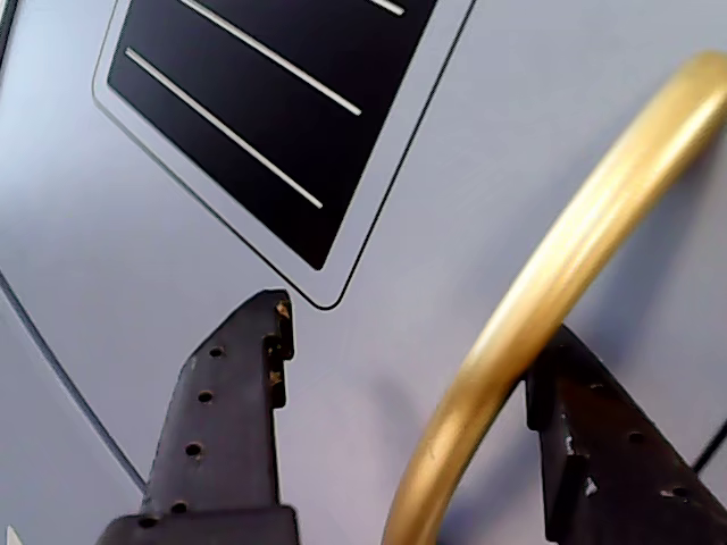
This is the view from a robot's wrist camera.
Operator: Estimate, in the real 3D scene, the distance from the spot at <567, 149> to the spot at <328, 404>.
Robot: approx. 0.103 m
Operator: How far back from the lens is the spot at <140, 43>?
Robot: approx. 0.248 m
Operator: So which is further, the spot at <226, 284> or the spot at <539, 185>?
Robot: the spot at <226, 284>
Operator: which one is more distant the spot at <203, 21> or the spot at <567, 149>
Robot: the spot at <203, 21>
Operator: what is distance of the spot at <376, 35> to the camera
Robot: approx. 0.189 m
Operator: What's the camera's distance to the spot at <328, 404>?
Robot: approx. 0.216 m
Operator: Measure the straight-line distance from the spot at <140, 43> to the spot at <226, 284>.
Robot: approx. 0.089 m
